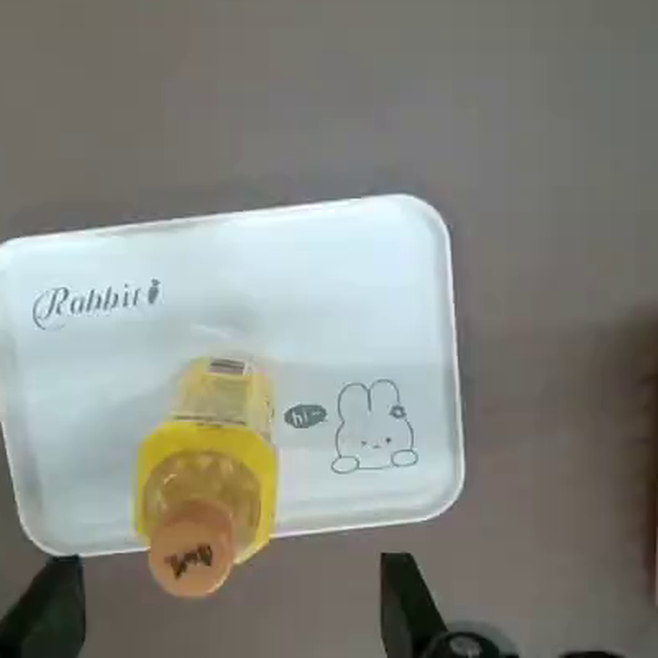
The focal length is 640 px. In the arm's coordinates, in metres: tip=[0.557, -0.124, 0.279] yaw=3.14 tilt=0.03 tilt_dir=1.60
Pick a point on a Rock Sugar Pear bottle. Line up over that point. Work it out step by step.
Rock Sugar Pear bottle: at (209, 478)
Where the gripper would land: (252, 426)
Offset right in the image: about -0.016 m
Offset up in the image: about -0.009 m
Image right, in the arm's axes = (cos(yaw), sin(yaw)) = (cos(3.14), sin(3.14)) = (-1.000, 0.002)
Image up, in the arm's axes = (-sin(yaw), cos(yaw)) = (-0.002, -1.000)
Move = offset right * image right + offset up * image up = -0.016 * (-1.000, 0.002) + (-0.009) * (-0.002, -1.000) = (0.016, 0.009) m
Target = tip + move = (0.557, -0.124) + (0.016, 0.009) = (0.573, -0.115) m
Distance to move = sqrt(0.016^2 + 0.009^2) = 0.018 m
Lined up before the move (within 0.02 m)? 0.018 < 0.02, so yes
